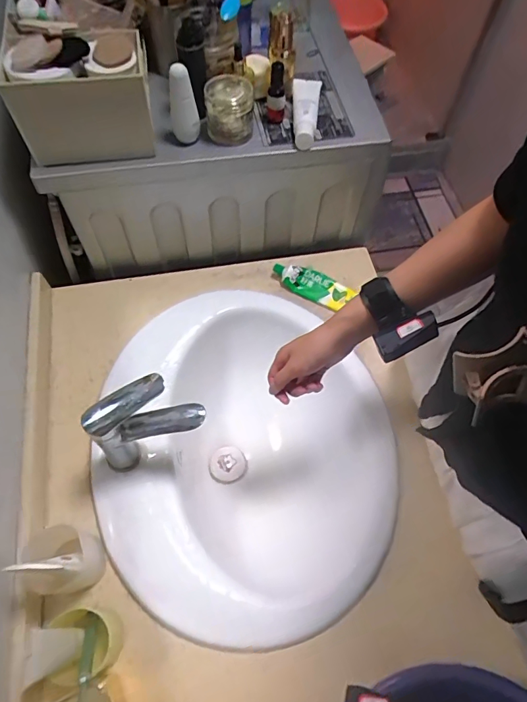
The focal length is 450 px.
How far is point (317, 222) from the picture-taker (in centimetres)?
85.4

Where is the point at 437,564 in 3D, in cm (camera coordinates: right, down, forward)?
(24.2, 29.8, 62.9)

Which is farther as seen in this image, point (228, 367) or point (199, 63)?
point (228, 367)

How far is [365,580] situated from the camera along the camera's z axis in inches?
24.78

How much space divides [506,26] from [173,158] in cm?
140.9

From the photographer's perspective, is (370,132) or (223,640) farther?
(370,132)

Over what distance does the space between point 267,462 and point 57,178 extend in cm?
57.1

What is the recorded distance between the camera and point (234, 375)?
2.674 feet

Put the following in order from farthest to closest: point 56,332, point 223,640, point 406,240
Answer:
1. point 406,240
2. point 56,332
3. point 223,640

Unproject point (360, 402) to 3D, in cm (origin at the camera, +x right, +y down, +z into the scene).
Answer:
(15.8, 8.5, 74.0)

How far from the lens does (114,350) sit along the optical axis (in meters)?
0.798

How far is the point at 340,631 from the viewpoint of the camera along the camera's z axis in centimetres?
60.4

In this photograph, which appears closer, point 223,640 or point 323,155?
point 223,640

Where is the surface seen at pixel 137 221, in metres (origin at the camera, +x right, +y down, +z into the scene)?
(-0.221, -0.227, 0.791)

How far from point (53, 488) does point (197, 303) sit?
379mm

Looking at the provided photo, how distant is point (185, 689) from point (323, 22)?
1.124 m

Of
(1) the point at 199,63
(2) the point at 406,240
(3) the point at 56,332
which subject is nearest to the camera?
(1) the point at 199,63

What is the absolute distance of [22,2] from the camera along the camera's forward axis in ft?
2.475

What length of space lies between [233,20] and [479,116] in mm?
1301

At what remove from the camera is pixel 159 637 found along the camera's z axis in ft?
1.962

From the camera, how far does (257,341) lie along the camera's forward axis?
32.67 inches

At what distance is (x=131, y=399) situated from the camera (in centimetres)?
55.5

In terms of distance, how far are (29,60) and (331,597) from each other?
82.6cm
